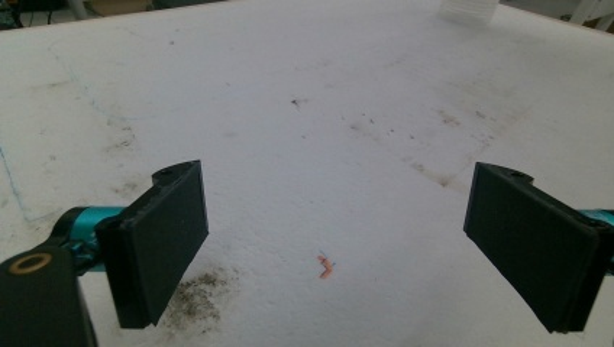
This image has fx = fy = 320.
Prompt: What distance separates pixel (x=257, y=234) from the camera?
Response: 14.7 centimeters.

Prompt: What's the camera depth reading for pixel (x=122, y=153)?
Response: 18.1 centimeters.

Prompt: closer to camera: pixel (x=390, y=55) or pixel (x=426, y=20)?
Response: Pixel (x=390, y=55).

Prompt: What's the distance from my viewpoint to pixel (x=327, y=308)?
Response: 12.3 centimeters.

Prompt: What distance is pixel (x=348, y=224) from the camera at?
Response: 15.6 centimeters.

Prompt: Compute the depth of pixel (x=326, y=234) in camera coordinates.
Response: 15.0 centimeters.

